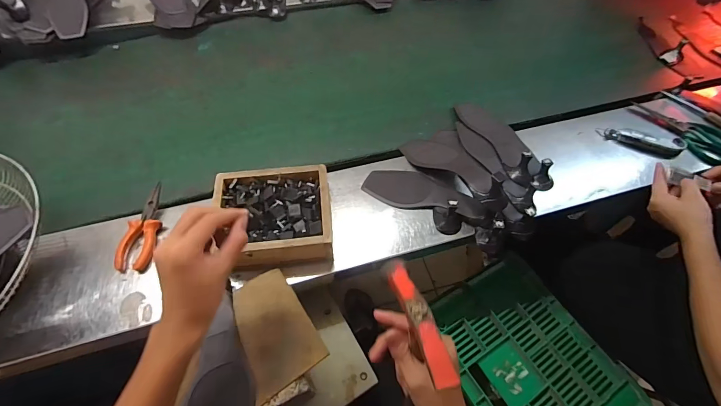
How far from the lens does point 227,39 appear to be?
91.3 centimetres

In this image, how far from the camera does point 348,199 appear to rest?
638mm

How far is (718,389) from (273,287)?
2.002 feet

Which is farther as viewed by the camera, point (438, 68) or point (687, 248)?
point (438, 68)

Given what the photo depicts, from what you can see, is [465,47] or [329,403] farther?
[465,47]

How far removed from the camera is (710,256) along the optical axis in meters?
0.50

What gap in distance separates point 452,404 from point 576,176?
52.9 cm

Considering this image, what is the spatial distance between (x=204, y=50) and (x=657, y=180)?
1.00m

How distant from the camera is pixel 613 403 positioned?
2.172 feet

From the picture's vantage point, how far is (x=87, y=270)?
56.7 centimetres

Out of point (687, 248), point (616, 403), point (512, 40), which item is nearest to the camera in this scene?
point (687, 248)

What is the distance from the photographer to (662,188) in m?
0.57

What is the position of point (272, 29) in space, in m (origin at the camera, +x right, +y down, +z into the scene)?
(-0.229, -0.453, 0.928)

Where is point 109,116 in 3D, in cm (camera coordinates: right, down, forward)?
(-53.5, -18.5, 77.5)

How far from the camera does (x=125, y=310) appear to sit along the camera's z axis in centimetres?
53.4

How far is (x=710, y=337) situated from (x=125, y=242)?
0.86m

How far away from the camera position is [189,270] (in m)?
0.35

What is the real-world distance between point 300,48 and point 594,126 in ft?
2.29

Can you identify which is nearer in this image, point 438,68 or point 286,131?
point 286,131

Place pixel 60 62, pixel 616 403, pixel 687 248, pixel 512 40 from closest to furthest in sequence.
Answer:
pixel 687 248, pixel 616 403, pixel 60 62, pixel 512 40

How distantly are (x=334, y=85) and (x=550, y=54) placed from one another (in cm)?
64.6

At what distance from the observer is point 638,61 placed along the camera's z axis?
90.8cm

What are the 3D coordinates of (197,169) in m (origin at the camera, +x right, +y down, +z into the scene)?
(-0.319, -0.067, 0.706)
